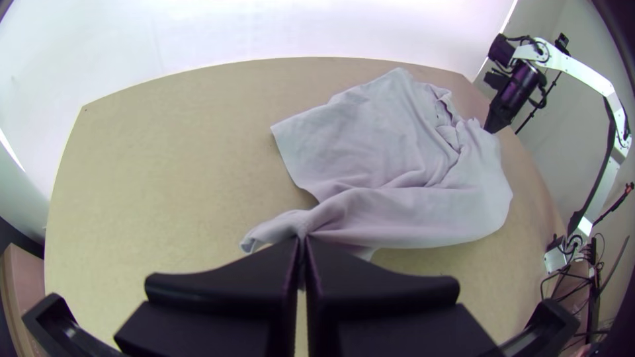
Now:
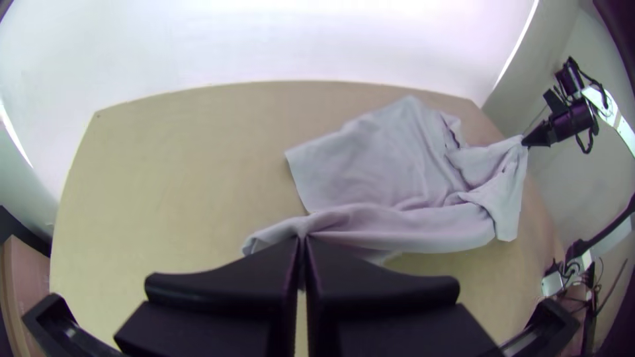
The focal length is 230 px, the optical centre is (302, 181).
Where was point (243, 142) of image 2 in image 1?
[228, 121]
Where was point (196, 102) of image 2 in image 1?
[180, 86]
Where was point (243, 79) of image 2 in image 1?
[226, 61]
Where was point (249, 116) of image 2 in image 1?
[233, 96]
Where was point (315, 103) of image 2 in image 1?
[300, 79]
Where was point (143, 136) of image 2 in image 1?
[129, 125]
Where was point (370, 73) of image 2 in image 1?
[356, 48]
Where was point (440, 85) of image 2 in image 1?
[428, 59]
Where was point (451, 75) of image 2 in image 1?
[439, 49]
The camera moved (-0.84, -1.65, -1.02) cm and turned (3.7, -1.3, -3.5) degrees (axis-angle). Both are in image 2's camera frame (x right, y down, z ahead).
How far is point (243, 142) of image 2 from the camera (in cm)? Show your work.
In image 1: (228, 121)
Lens distortion: small
Without the rotation = (228, 121) rotated by (-3.7, 1.3, 3.5) degrees = (238, 133)
Parallax in y = 133 - 142 = -9 px, too small to triangulate
Depth ~ 34.6 cm
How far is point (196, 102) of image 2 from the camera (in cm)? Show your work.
In image 1: (180, 86)
Lens distortion: too large to triangulate
Depth ~ 39.1 cm
